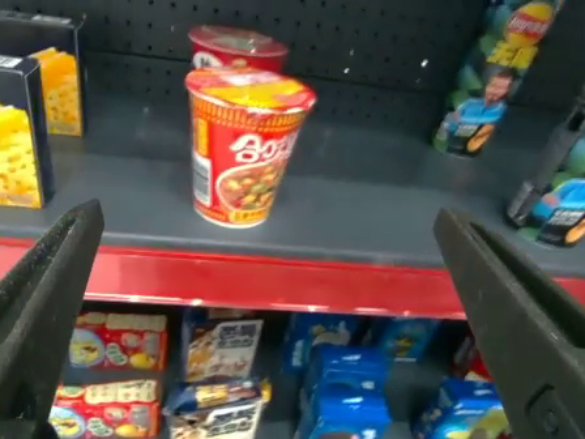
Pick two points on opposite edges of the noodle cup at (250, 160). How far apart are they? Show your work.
Physical size ≈ 12.1 cm
Endpoints: (250, 68), (250, 226)
Apparent size = 226 - 68 = 158 px
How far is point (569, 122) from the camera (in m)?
0.367
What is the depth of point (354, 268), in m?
0.323
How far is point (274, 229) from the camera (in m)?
0.340
